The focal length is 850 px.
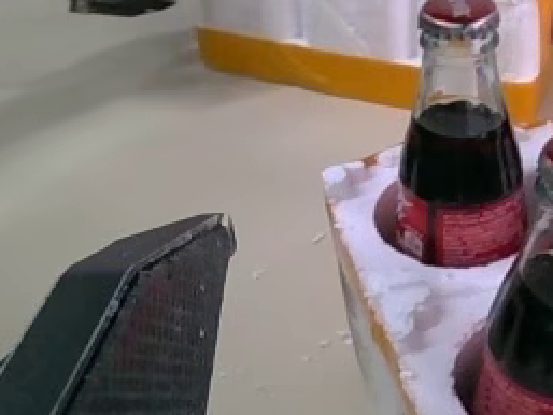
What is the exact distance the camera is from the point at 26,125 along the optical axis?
602mm

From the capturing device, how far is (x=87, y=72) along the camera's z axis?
652mm

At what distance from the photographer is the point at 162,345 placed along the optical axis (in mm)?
82

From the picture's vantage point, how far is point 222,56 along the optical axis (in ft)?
2.032

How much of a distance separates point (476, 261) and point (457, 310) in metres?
0.030

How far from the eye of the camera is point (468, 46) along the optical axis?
0.927ft

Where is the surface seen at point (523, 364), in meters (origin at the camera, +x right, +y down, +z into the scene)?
(0.071, 0.045, 0.237)

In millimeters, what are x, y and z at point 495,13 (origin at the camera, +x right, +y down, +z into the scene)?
(75, -66, 283)

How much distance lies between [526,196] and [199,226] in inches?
9.63

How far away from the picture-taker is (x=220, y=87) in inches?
24.41

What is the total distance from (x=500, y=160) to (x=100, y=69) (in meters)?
0.419

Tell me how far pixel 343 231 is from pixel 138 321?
255 millimetres

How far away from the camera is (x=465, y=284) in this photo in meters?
0.300

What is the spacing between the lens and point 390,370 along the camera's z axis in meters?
0.285

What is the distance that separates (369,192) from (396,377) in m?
0.092

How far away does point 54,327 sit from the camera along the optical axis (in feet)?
0.241

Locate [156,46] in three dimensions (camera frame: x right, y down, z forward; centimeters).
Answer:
(-9.1, -12.5, 67.4)
